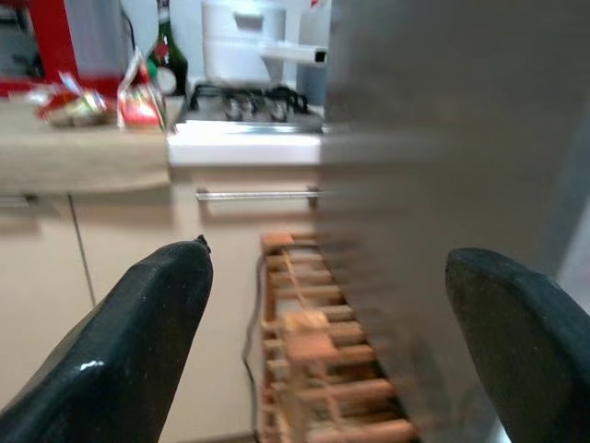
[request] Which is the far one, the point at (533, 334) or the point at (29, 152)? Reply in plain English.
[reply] The point at (29, 152) is the farther one.
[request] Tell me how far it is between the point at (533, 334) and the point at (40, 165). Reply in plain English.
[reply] Just about 0.61 m.
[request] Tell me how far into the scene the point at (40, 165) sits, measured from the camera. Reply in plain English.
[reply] Depth: 0.51 m.
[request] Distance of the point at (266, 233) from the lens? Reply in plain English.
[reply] Looks like 0.65 m.
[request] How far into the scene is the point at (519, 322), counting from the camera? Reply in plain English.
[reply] Its depth is about 0.07 m.
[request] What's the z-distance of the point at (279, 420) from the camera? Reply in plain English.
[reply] Looks like 0.54 m.
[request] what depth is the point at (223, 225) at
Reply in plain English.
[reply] About 0.63 m.
